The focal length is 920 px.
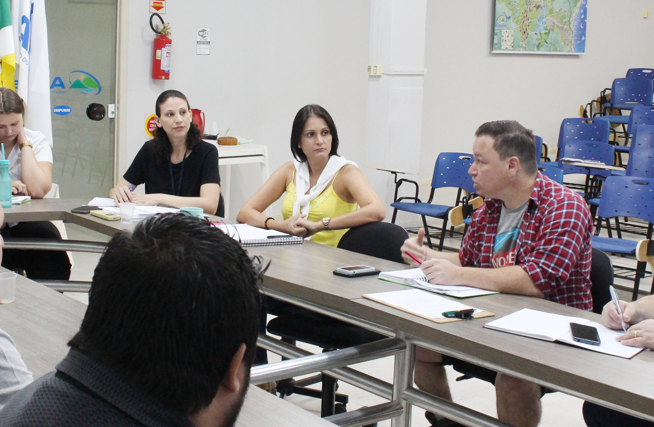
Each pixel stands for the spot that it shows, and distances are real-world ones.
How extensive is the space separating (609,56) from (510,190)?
26.9 ft

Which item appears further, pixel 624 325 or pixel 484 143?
pixel 484 143

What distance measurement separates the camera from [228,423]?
3.28ft

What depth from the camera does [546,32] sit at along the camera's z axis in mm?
9712

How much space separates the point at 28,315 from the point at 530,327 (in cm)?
129

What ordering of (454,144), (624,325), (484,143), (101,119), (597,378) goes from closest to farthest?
1. (597,378)
2. (624,325)
3. (484,143)
4. (101,119)
5. (454,144)

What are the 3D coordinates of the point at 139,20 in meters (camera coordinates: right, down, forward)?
(-1.37, -1.41, 6.63)

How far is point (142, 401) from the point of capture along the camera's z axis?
92 cm

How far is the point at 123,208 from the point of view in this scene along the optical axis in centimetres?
376

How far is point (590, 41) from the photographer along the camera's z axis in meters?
10.3

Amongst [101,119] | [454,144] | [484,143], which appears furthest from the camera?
[454,144]

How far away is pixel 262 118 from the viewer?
7455 millimetres

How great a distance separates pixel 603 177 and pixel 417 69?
1.79m

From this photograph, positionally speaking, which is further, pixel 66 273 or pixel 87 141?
pixel 87 141

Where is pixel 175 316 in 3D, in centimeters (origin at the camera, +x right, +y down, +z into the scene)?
(-15, 10, 93)

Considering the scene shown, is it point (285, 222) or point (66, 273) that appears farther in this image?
point (66, 273)

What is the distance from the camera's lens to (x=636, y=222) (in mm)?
8097

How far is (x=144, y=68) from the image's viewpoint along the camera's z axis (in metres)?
6.70

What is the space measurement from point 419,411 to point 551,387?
1.74m

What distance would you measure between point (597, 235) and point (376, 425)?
328 centimetres

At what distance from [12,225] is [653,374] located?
3.34 metres

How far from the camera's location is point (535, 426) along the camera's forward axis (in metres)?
2.90

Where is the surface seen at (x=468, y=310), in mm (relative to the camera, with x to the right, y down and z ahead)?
(370, 252, 2447)
